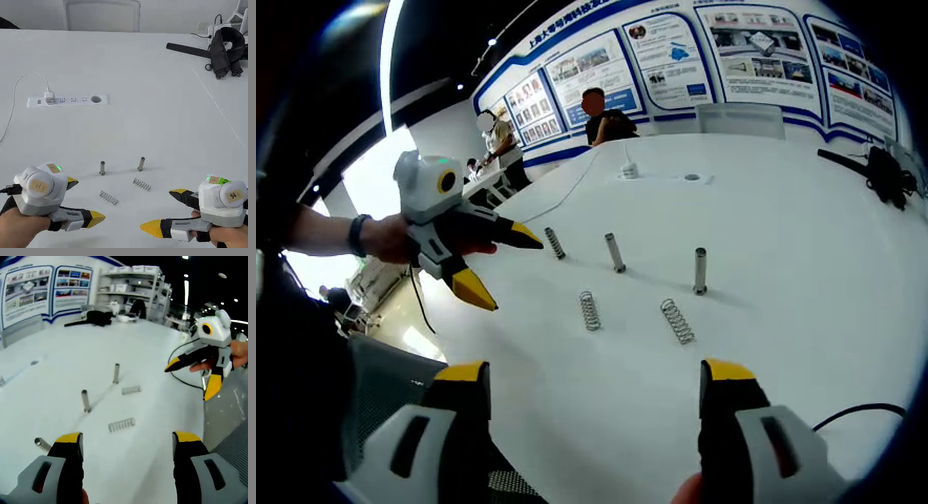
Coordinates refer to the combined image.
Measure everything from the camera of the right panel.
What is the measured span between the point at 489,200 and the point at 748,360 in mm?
2488

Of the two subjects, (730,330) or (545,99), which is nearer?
(730,330)

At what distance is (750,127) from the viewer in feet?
2.135

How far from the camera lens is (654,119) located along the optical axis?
6.222 ft

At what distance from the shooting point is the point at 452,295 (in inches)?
16.01

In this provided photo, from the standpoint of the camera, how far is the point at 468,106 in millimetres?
3402

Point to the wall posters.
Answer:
[676,62]

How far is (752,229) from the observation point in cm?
27.4

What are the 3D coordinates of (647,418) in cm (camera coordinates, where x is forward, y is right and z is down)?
(14.8, 4.3, 13.3)

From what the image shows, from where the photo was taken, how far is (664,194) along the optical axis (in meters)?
0.434

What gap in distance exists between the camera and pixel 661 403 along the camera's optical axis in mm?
156

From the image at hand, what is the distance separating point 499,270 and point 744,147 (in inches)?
32.64

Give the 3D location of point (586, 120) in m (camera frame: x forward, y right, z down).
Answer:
(2.381, -0.124, -1.765)

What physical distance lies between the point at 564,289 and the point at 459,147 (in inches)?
194.38

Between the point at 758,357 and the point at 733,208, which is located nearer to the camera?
the point at 758,357

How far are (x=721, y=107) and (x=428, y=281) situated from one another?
1.295 m

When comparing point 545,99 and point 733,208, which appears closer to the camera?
point 733,208

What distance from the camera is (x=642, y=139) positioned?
0.964 metres
